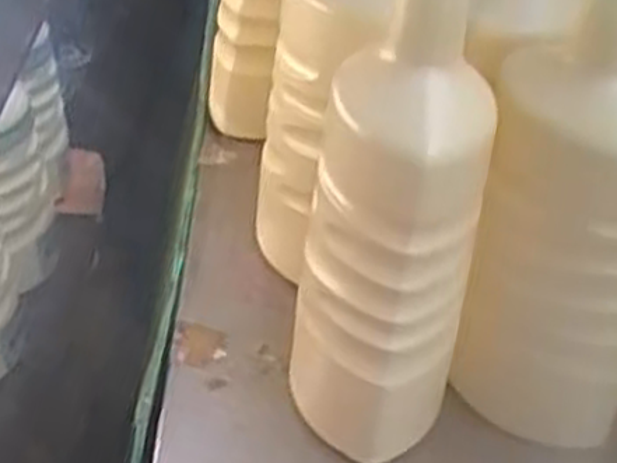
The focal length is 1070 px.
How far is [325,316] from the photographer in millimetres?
473

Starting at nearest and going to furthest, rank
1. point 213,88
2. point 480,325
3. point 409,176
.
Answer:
point 409,176
point 480,325
point 213,88

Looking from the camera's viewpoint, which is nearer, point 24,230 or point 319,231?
point 319,231

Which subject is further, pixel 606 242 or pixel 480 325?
pixel 480 325

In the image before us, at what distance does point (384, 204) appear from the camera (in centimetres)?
42.0

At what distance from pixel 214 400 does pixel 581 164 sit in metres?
0.21

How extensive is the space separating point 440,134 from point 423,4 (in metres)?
0.05

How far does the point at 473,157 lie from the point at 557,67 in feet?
0.18

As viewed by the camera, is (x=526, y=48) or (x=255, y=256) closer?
(x=526, y=48)

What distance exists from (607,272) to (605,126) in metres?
0.07

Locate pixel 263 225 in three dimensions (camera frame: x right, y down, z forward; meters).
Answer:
(-0.025, -0.003, 0.591)

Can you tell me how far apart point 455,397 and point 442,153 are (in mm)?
166

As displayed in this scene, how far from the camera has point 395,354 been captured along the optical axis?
1.489 ft

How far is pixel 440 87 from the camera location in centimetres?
40.6

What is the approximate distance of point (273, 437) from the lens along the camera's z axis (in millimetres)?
512

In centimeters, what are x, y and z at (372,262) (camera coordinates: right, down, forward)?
(2.6, 1.3, 43.5)

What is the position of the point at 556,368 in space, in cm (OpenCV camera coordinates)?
(11.5, 6.4, 49.3)

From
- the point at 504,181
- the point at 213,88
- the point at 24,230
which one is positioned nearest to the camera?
the point at 504,181

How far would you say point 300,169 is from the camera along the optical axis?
547mm

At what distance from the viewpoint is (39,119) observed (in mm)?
920

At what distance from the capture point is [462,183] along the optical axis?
0.41 m

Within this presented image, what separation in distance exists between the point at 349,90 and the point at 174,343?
184 mm

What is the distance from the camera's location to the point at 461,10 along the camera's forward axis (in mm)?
417
